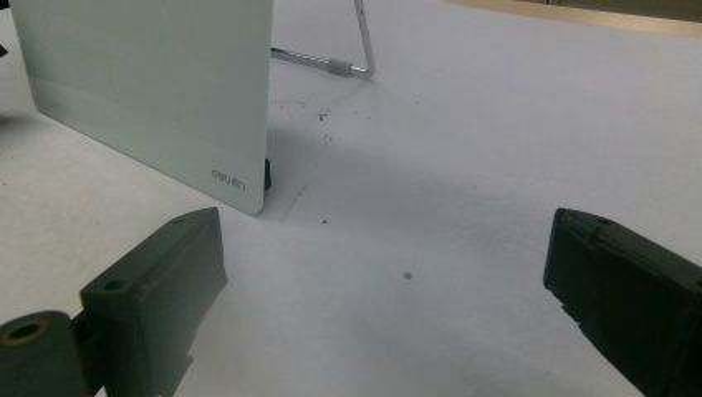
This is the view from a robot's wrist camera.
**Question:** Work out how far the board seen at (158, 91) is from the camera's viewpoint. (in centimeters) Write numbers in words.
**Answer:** eighteen centimetres

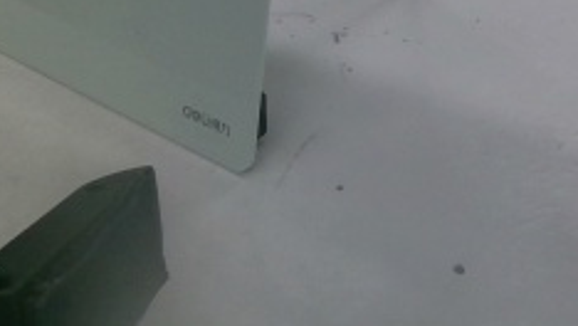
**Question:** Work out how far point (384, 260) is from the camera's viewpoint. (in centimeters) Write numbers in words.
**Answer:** fifteen centimetres

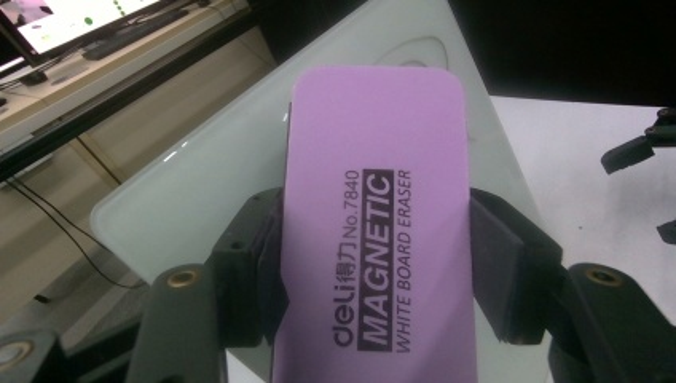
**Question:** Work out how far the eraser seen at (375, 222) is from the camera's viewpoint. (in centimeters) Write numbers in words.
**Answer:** nine centimetres

